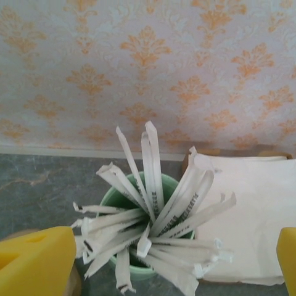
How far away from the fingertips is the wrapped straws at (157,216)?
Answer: 211 mm.
